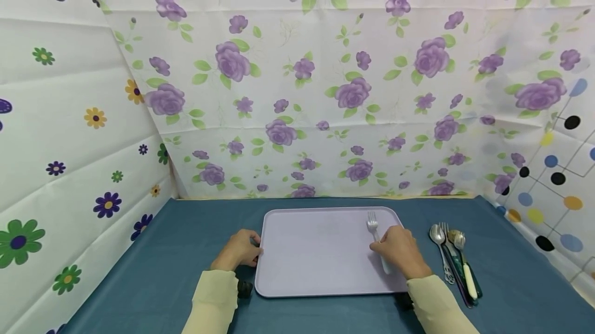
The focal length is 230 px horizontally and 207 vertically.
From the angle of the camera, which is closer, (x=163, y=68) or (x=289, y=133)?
(x=163, y=68)

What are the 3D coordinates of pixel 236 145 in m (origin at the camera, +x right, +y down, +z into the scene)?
(-0.173, -0.068, 0.628)

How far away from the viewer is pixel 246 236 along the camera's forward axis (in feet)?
1.631

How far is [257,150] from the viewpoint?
25.22 inches

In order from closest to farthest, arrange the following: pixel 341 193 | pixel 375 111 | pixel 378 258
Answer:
pixel 378 258 < pixel 375 111 < pixel 341 193

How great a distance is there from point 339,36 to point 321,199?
0.501 meters

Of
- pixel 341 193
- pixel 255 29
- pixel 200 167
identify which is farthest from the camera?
pixel 341 193

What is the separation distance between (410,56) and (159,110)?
0.593 metres

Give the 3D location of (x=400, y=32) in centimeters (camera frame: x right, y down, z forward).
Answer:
(21.3, -31.5, 48.0)

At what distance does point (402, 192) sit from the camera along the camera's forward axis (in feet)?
2.432

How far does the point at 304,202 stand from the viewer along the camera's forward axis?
73.7 cm

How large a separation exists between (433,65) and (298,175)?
0.460m

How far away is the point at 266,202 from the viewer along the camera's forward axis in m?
0.730

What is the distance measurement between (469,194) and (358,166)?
1.273 ft

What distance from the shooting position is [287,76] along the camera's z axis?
526 mm

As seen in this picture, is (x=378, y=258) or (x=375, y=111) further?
(x=375, y=111)

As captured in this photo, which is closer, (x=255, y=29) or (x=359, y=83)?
(x=255, y=29)

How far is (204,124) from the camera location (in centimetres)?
59.5

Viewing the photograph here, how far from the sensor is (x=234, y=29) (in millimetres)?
475

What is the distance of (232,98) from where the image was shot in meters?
0.558

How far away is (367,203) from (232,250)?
46.5 centimetres

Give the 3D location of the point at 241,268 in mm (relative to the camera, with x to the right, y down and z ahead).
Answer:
(-128, 248, 504)

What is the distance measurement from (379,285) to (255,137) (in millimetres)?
486
